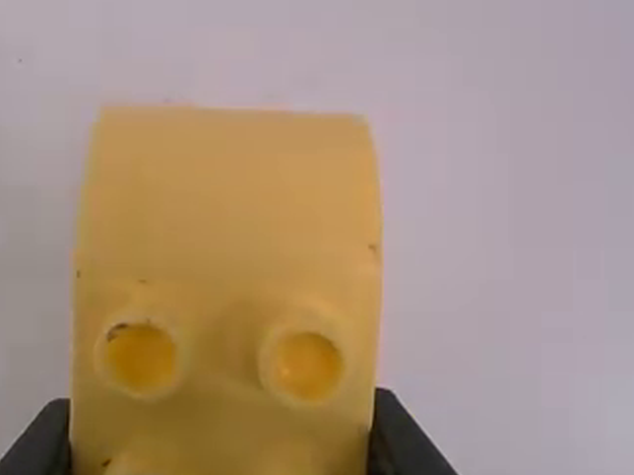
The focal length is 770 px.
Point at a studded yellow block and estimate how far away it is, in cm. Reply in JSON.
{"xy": [227, 231], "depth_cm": 7.5}
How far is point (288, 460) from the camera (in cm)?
7.7
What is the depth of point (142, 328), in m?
0.08
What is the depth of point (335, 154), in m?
0.08
